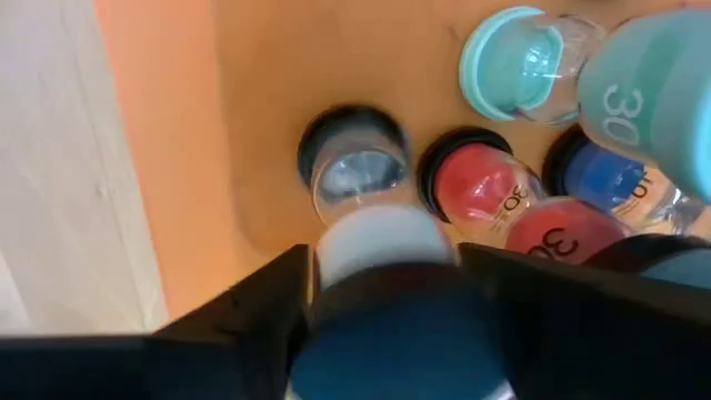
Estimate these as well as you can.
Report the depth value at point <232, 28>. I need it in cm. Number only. 13.2
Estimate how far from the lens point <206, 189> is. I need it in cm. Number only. 15.6
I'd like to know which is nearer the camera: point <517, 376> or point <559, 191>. point <517, 376>
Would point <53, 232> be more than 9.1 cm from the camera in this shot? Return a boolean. True
